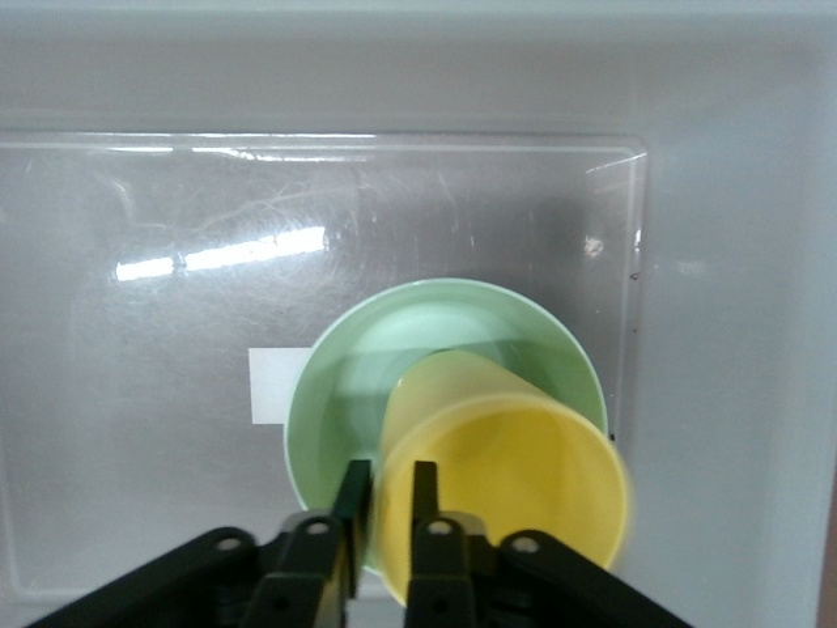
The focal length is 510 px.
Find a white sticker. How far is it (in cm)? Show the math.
Pixel: (264, 385)
Edges: (279, 348), (279, 424)
Span in the image = 424 - 348 = 76 px
True span ~ 3.5 cm
Distance = focal length * true span / span in the image = 510 * 3.5 / 76 = 23.5 cm
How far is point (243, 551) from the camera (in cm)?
10.9
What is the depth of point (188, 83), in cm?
16.6
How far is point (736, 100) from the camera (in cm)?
16.0
